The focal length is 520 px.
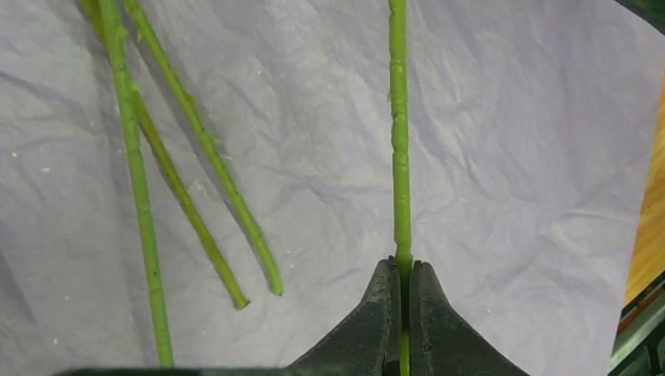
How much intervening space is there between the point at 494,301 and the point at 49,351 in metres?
0.216

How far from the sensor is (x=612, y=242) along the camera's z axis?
32.4cm

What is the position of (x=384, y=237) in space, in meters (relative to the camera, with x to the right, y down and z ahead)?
(0.026, 0.025, 0.258)

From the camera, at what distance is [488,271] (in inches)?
11.42

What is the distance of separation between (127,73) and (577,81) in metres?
0.244

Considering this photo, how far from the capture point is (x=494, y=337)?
11.56 inches

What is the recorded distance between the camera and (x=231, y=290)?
0.228 m

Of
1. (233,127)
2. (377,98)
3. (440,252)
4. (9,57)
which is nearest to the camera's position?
(9,57)

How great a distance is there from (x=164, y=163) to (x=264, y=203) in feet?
0.141

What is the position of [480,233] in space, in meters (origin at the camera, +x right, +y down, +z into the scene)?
(0.083, 0.026, 0.284)

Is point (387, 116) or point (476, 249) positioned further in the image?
point (476, 249)

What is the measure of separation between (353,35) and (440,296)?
0.155m

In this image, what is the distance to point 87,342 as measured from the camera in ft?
0.679

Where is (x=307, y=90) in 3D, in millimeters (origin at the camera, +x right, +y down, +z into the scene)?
(-10, -42, 231)

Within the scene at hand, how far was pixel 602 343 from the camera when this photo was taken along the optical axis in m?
0.326

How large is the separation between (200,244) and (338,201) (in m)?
0.063

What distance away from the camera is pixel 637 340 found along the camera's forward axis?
1.189ft

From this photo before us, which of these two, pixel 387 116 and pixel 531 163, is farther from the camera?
pixel 531 163

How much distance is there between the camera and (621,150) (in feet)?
1.051

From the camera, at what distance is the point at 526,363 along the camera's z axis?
0.304 m

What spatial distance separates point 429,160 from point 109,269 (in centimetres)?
14.9

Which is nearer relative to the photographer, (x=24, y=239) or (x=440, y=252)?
(x=24, y=239)

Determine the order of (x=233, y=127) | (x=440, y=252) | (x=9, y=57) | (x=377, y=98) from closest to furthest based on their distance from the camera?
(x=9, y=57) → (x=233, y=127) → (x=377, y=98) → (x=440, y=252)
